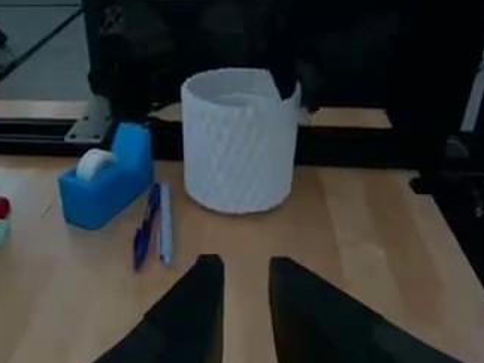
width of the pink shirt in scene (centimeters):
No pink shirt in this image
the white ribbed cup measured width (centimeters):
11.5
